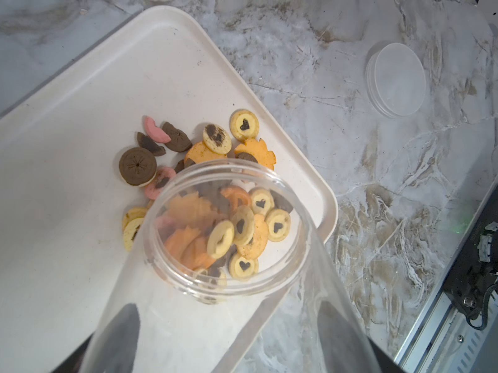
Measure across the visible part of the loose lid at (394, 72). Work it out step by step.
True span ≈ 9.2 cm
Opposite edges: (391, 43), (400, 117)
Span in pixels = √((400 − 391)² + (117 − 43)²) = 75 px
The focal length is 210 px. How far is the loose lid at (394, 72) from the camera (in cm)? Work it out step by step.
Distance = focal length × true span ÷ span in pixels = 210 × 9.2 ÷ 75 = 25.8 cm
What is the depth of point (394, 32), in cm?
27.5
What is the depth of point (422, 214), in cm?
28.2
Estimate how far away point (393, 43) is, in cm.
27.3
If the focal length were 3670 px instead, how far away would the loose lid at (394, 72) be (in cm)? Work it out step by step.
Distance = focal length × true span ÷ span in pixels = 3670 × 9.2 ÷ 75 = 450.2 cm
